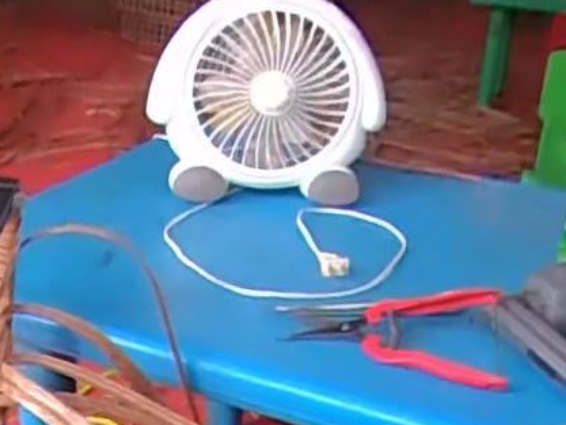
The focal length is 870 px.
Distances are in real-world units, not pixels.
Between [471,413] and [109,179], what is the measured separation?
54.4cm

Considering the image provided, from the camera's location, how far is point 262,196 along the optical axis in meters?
1.030

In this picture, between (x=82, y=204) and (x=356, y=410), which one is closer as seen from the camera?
(x=356, y=410)

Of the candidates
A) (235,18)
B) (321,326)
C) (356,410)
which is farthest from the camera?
(235,18)

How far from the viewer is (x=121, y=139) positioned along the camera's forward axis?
274.6 cm

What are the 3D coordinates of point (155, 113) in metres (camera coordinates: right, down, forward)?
(-0.148, -0.115, 1.000)

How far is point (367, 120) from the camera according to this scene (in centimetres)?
98.3

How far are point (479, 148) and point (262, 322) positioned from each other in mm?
2299

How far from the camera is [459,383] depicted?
66.9cm

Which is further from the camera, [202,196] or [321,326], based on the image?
[202,196]

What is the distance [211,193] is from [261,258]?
0.104 m

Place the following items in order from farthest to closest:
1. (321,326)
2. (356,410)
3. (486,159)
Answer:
(486,159) → (321,326) → (356,410)

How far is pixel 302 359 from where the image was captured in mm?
694

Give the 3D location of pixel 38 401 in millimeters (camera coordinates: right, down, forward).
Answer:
(-114, 88, 399)

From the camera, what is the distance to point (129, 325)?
0.719m

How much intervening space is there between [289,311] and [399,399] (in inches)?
5.71

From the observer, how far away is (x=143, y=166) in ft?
3.337

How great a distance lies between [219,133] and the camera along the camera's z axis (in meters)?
1.005

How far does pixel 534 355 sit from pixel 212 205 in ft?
1.324

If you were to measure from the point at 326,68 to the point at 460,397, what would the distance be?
462 millimetres

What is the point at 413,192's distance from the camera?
109.0 centimetres

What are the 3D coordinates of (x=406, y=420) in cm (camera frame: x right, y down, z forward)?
(8.8, 14.9, 62.2)

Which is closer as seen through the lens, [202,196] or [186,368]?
[186,368]
